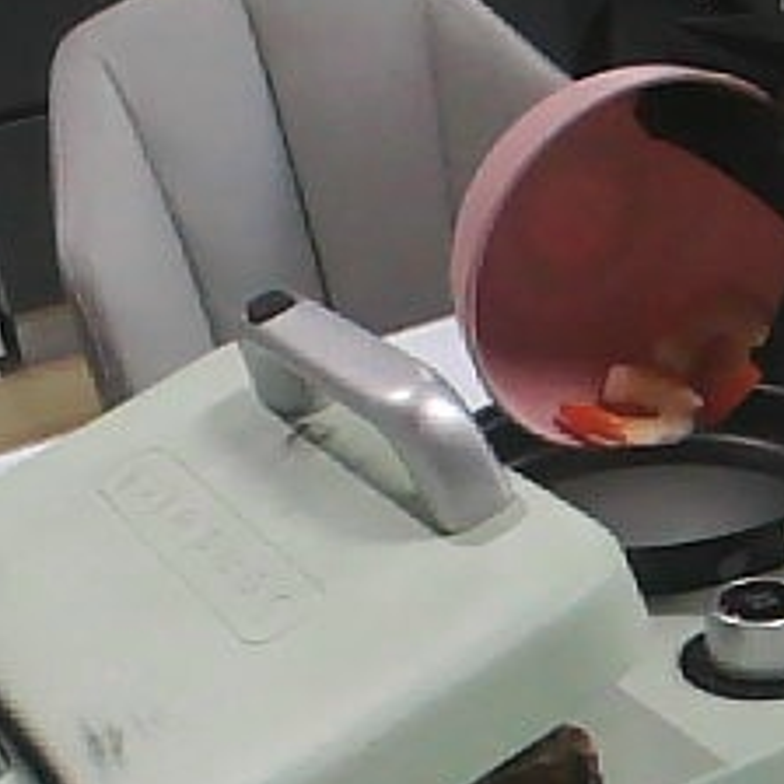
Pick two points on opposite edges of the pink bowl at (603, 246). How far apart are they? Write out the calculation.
True size ≈ 9.9 cm
Edge pixels: (545, 103), (684, 342)
Size in pixels = sqrt((684 - 545)^2 + (342 - 103)^2) = 276 px
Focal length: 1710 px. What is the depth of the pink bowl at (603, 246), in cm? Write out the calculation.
Depth = focal length * true size / size in pixels = 1710 * 9.9 / 276 = 61.3 cm
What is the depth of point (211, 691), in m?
0.455
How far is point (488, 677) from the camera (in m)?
0.430
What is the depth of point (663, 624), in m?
0.552
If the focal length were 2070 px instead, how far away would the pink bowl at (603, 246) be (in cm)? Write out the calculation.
Depth = focal length * true size / size in pixels = 2070 * 9.9 / 276 = 74.2 cm
